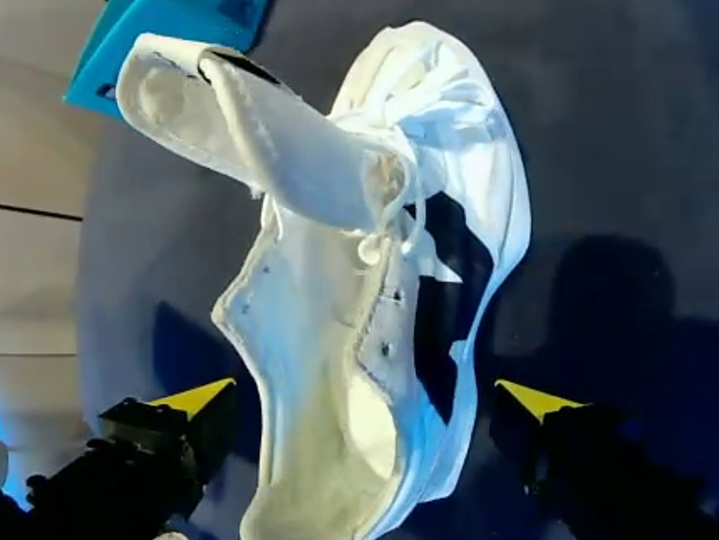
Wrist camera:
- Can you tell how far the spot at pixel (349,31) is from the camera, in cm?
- About 25.0 centimeters from the camera.
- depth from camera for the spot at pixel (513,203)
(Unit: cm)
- That's 15.8 centimeters.
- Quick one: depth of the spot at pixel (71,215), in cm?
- Estimated at 109.7 centimeters.
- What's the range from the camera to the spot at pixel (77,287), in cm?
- Its depth is about 61.3 centimeters.
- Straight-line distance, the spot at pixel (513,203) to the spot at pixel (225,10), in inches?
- I get 13.2 inches.
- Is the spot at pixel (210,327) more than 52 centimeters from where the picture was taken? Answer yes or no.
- no
